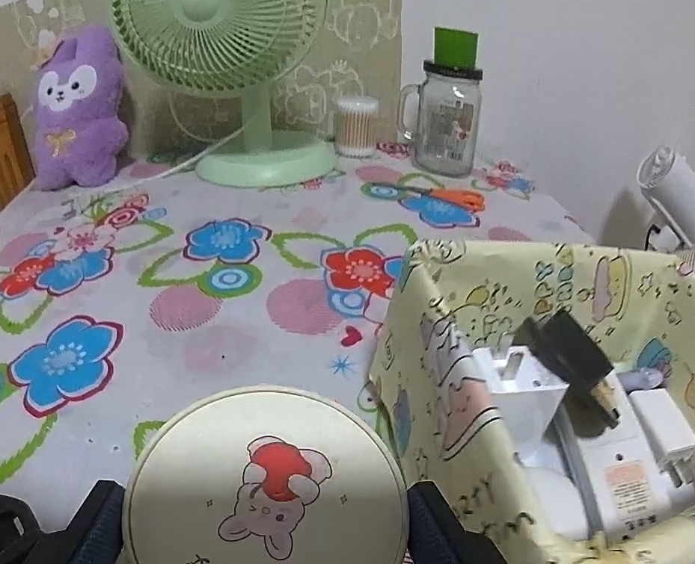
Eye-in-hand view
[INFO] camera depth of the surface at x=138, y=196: 480 mm
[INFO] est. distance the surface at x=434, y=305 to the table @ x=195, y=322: 189 mm
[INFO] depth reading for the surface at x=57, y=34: 490 mm
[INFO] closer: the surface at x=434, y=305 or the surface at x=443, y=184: the surface at x=434, y=305
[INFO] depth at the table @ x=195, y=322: 300 mm
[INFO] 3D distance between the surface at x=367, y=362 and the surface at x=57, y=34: 614 mm
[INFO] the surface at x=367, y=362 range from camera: 279 mm
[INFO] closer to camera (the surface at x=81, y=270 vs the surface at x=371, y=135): the surface at x=81, y=270
